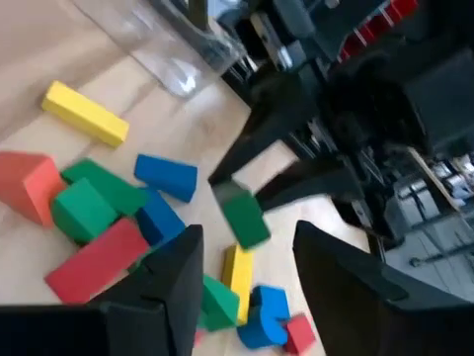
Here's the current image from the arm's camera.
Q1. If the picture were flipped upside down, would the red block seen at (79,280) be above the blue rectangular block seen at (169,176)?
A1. Yes.

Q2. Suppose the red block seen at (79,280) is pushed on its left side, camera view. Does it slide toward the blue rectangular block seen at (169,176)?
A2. Yes.

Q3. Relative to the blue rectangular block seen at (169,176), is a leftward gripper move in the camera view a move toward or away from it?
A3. Toward.

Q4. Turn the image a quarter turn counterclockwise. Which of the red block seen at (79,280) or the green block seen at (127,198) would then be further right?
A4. The red block.

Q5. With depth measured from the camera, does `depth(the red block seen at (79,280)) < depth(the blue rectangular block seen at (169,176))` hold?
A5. Yes.

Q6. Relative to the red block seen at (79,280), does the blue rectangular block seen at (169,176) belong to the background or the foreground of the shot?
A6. The background.

